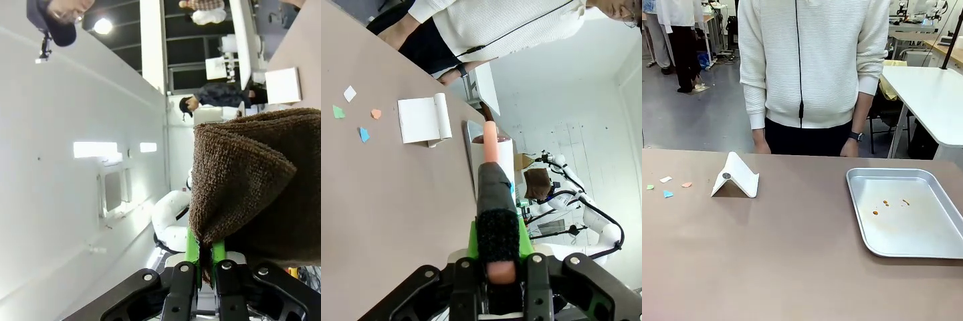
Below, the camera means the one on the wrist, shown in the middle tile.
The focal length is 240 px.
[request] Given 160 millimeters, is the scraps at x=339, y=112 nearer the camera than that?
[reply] No.
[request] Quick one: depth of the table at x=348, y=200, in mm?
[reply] 330
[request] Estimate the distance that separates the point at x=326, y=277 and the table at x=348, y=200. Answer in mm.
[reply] 122
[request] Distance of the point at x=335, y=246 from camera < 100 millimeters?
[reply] No.
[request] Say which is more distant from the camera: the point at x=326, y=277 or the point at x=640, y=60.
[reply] point at x=640, y=60
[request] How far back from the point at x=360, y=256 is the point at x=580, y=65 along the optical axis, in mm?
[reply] 3134
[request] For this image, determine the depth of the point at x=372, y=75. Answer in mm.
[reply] 441
